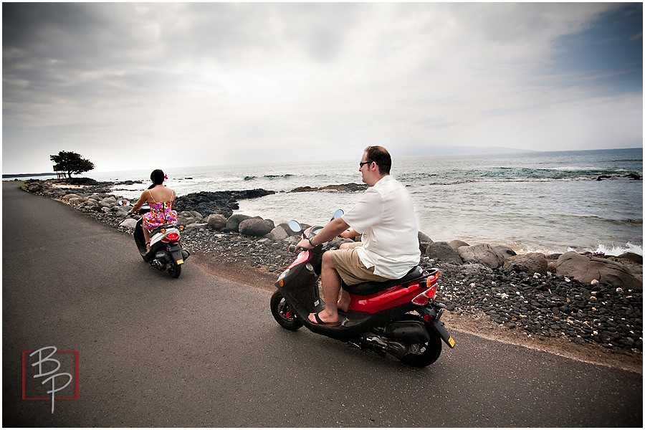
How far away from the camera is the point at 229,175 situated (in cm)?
7100

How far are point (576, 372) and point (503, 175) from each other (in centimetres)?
4426

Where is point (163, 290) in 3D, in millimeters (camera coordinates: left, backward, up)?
(2559, -4859, -1213)

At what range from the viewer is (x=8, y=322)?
12.6 ft

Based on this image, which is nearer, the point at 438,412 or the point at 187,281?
the point at 438,412

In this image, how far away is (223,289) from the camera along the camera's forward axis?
4891 millimetres

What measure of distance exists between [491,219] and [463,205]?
4555mm

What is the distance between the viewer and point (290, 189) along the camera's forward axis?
32938 mm

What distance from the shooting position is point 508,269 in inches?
213

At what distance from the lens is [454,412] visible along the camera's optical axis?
2.39 metres

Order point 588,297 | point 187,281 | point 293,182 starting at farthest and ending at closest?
point 293,182, point 187,281, point 588,297

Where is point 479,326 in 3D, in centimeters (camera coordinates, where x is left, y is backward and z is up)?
(-189, -366, -135)

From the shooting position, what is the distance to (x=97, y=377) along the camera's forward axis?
2.84m

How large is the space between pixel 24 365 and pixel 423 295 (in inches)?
156

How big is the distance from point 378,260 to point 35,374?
3437 mm

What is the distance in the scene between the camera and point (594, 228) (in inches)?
432

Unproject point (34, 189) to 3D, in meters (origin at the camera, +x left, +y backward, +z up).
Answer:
(24.96, -26.27, 2.21)

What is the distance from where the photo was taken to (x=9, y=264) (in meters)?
6.09

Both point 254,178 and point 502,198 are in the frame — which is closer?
point 502,198

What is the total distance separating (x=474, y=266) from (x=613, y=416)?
3.37 metres

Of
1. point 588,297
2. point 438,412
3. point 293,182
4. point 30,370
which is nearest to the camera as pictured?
point 438,412

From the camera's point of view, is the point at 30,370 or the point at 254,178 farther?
the point at 254,178

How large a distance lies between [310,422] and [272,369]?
709 mm
